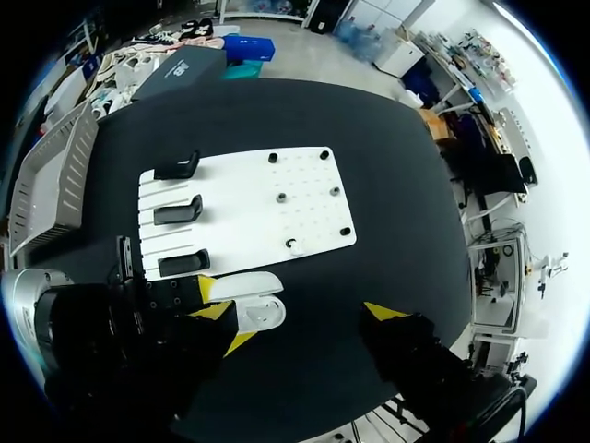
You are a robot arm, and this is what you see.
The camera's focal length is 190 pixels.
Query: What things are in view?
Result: A dark table, a white board with black fittings and pegs, an open white case, dark grippers with yellow tips, a pale plastic basket, a blue box, shoes, and cluttered work equipment.
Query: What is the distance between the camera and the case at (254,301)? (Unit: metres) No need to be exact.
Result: 0.12 m.
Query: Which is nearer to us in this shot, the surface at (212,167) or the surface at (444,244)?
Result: The surface at (212,167).
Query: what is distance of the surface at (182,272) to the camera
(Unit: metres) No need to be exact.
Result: 0.19 m.
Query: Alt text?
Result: Fisheye view of robotic grippers with yellow tips at a dark table holding a white board and a small open white case.
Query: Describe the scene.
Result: A wide fisheye view looks down on a dark table in a cluttered workroom, with a flat white board holding black fittings and pegs at its center. Dark robotic grippers with yellow tips reach in from the bottom, and one is by an open white case. A pale plastic basket sits at the left, and shelves, boxes and equipment fill the background.
